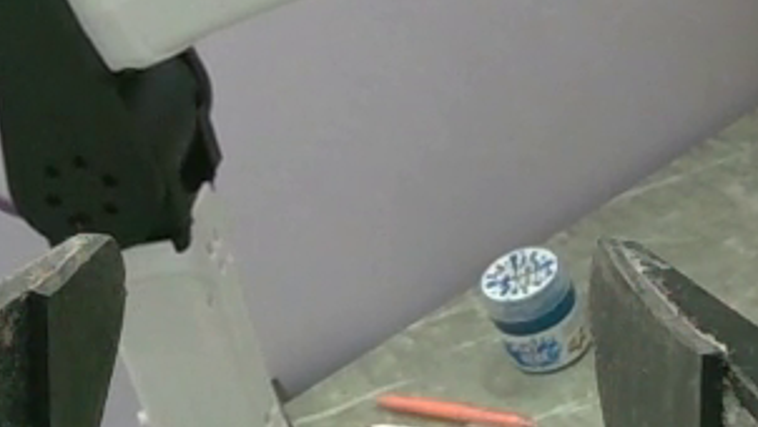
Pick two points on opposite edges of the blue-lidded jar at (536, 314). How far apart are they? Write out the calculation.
Real size ≈ 8.8 cm
Opposite edges: (506, 254), (561, 364)
Apparent size = √((561 − 506)² + (364 − 254)²) = 123 px
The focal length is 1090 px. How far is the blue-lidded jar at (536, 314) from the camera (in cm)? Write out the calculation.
Distance = focal length × real size / apparent size = 1090 × 8.8 / 123 = 78.0 cm
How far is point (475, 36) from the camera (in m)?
0.88
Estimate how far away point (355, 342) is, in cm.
92.0
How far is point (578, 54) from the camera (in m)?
0.92
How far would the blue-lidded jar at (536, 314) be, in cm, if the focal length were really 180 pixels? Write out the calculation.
Distance = focal length × real size / apparent size = 180 × 8.8 / 123 = 12.9 cm
